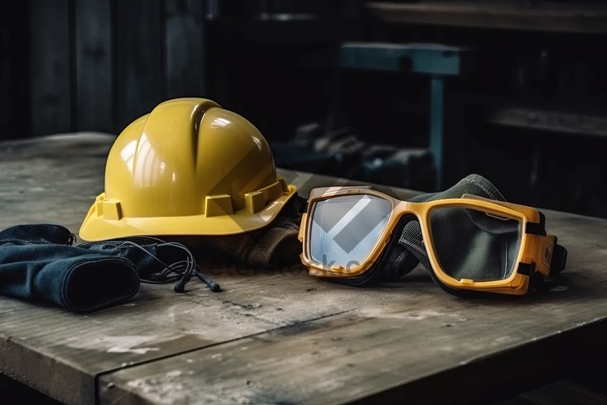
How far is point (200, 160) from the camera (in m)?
1.75
